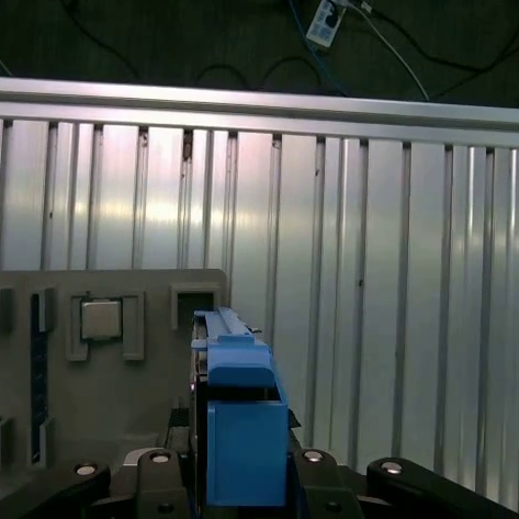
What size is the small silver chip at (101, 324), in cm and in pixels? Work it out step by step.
Physical span ≈ 3.4 cm
Endpoints: (101, 300), (101, 340)
Apparent span = 340 − 300 = 40 px
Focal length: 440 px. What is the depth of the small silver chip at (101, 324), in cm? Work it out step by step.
Depth = focal length × physical span ÷ apparent span = 440 × 3.4 ÷ 40 = 37.4 cm
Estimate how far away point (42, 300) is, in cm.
34.9
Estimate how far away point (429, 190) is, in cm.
39.7
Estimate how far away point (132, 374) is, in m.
0.372
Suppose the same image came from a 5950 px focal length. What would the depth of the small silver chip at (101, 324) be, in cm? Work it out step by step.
Depth = focal length × physical span ÷ apparent span = 5950 × 3.4 ÷ 40 = 505.8 cm
